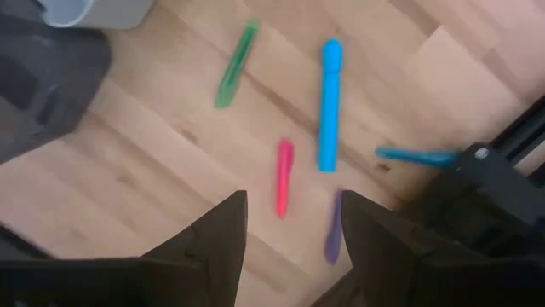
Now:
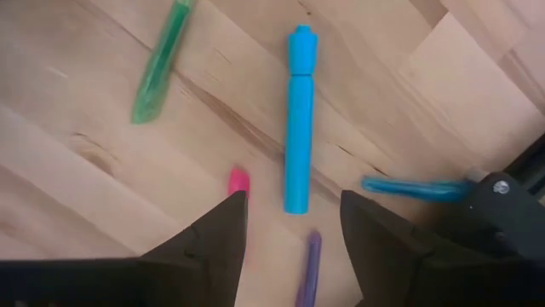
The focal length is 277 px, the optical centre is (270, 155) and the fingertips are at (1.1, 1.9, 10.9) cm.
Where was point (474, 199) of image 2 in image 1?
[460, 162]
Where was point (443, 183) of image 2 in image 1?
[437, 152]
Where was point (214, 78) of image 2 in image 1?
[270, 76]
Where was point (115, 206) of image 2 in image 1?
[197, 167]
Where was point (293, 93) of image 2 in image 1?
[326, 85]
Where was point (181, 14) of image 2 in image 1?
[250, 35]
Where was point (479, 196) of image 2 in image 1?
[464, 160]
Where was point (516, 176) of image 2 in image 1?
[497, 146]
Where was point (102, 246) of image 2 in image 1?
[186, 196]
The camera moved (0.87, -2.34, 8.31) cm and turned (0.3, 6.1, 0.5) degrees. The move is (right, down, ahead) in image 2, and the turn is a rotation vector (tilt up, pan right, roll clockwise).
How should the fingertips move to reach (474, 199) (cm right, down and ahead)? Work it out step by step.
Match in image 1: (460, 162)
Lens distortion: small
Corrected for the turn = (460, 162) rotated by (-0.3, -6.1, -0.5) degrees = (420, 162)
Shift in x = 420 - 474 = -54 px
Pixels from centre = 420 - 270 = 150 px
Depth = (focal length · move right - pixels from centre · move ahead) / shift = (277 · 0.87 - 150 · 8.31) / (-54) = (240.99 - 1246.5) / (-54) = -1005.51 / (-54) = 18.6 cm
Right of the camera ≈ 13.9 cm
Down from the camera ≈ 3.0 cm
Offset = (right, down, depth) - fingertips = (13.9, 3.0, 18.6) - (1.1, 1.9, 10.9) = (12.8, 1.1, 7.7) cm
Between the fingers? no
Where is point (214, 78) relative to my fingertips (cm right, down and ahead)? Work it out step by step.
Match in image 1: (270, 76)
Lens distortion: small
Corrected for the turn = (270, 76) rotated by (-0.3, -6.1, -0.5) degrees = (240, 77)
Shift in x = 240 - 214 = 26 px
Pixels from centre = 240 - 270 = -30 px
Depth = (focal length · move right - pixels from centre · move ahead) / shift = (277 · 0.87 - (-30) · 8.31) / 26 = (240.99 - (-249.3)) / 26 = 490.29 / 26 = 18.9 cm
Right of the camera = (x - centre x) · depth / focal length = (214 - 270) · 18.9 / 277 = -3.8 cm
Down from the camera = (y - centre y) · depth / focal length = (78 - 155) · 18.9 / 277 = -5.3 cm
Offset = (right, down, depth) - fingertips = (-3.8, -5.3, 18.9) - (1.1, 1.9, 10.9) = (-4.9, -7.2, 8.0) cm
Between the fingers? no
